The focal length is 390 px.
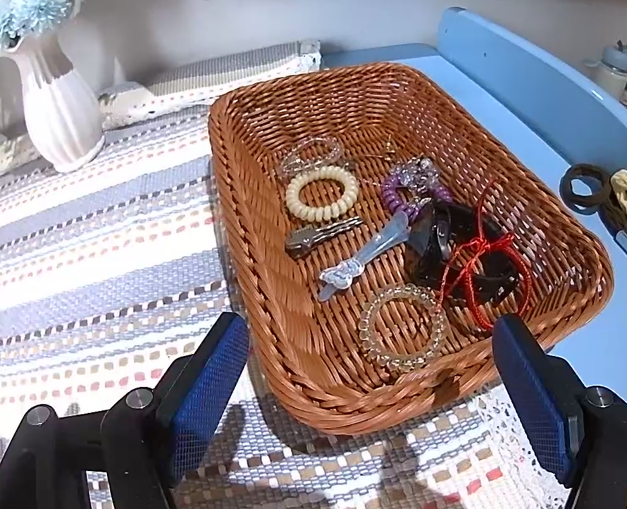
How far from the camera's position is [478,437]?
0.610 ft

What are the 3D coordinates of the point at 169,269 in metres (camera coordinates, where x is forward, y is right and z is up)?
(0.290, -0.112, -0.013)

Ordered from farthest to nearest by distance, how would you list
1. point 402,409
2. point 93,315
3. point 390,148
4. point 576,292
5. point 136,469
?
point 390,148 → point 93,315 → point 576,292 → point 402,409 → point 136,469

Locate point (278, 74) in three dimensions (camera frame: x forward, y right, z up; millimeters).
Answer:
(445, -49, 219)

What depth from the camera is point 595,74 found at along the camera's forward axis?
564 mm

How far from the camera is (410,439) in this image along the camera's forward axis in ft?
0.634

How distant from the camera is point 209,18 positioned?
435 millimetres

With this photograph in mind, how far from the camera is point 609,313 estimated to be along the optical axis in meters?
0.217

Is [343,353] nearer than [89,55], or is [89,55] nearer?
[343,353]

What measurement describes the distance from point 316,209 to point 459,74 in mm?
333

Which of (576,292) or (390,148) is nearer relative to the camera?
(576,292)

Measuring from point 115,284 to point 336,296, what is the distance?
0.180 m

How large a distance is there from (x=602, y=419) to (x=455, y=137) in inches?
10.31

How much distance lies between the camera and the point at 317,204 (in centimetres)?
28.7

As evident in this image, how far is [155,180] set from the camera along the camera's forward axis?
363 mm

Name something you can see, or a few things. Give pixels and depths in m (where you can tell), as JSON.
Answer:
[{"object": "cream coil bracelet", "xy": [321, 193]}, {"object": "purple coil tie", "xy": [410, 193]}, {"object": "clear coil bracelet", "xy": [400, 328]}, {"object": "red cord", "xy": [477, 275]}, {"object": "black hair claw-clip", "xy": [455, 249], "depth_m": 0.207}, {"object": "metal hair clip", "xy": [317, 237], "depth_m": 0.260}]

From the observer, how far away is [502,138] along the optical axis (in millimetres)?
354

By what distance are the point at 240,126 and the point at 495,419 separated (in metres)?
0.289
